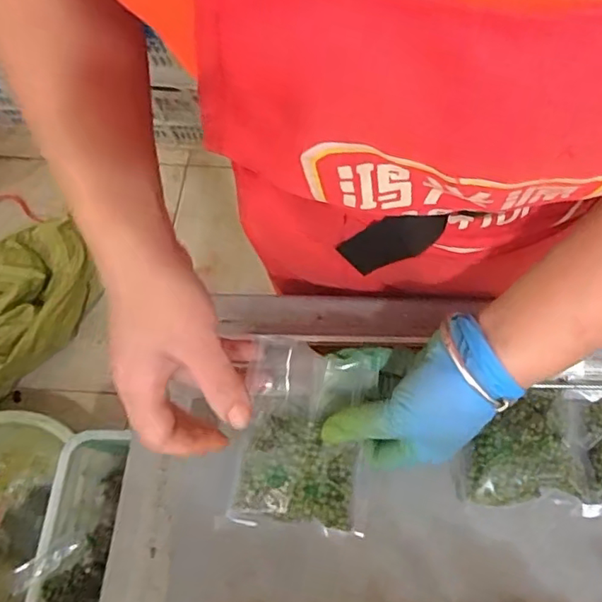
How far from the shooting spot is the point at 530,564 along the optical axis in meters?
0.370

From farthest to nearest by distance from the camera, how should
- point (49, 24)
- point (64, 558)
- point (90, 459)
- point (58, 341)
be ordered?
point (58, 341), point (90, 459), point (64, 558), point (49, 24)

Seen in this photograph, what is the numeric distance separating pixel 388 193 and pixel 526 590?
289 mm

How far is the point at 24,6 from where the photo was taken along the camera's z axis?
1.106ft

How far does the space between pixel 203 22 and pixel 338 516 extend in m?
0.311

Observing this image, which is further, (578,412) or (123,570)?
(123,570)

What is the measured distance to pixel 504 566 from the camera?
37.4cm

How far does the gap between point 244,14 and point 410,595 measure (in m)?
0.362

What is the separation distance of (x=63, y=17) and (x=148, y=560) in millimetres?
361

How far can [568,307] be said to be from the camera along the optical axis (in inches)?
11.49

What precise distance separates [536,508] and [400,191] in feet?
0.824

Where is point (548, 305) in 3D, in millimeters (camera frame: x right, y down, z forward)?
(141, 3, 298)

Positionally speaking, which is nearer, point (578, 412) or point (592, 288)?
point (592, 288)

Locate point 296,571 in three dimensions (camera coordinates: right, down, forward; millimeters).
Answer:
(1, 188, 399)

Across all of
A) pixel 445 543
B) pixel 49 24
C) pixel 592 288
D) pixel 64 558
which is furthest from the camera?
pixel 64 558

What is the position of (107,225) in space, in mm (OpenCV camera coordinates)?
(-100, -41, 338)

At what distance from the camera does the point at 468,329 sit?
12.91 inches

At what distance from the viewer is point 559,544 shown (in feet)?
1.216

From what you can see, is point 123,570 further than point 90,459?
No

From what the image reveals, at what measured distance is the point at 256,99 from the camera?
0.239 m

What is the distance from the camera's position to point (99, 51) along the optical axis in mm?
364

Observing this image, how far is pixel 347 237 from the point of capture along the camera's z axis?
0.434m

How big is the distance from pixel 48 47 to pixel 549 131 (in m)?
0.278
